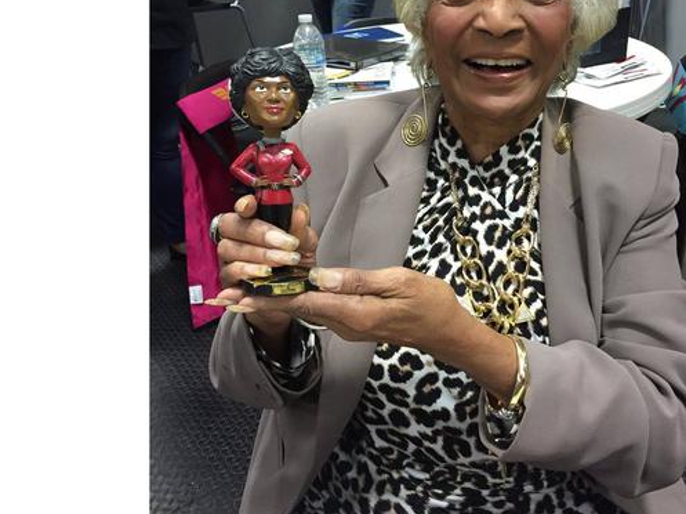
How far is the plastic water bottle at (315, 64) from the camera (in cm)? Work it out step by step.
Edge pixels: (300, 13), (323, 104)
Real size ~ 24.5 cm
Size in the image = sqrt((323 - 300)**2 + (104 - 13)**2) = 94 px
Focal length ~ 970 px
Distance = focal length * real size / size in the image = 970 * 24.5 / 94 = 252.8 cm
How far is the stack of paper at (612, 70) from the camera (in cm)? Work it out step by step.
Edge pixels: (576, 81), (651, 63)
Real size ~ 19.7 cm
Size in the image = sqrt((651 - 576)**2 + (81 - 63)**2) = 77 px
Distance = focal length * real size / size in the image = 970 * 19.7 / 77 = 248.2 cm
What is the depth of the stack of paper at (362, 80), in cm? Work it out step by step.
Edge pixels: (329, 85), (393, 74)
Real size ~ 16.2 cm
Size in the image = sqrt((393 - 329)**2 + (85 - 74)**2) = 65 px
Distance = focal length * real size / size in the image = 970 * 16.2 / 65 = 241.8 cm
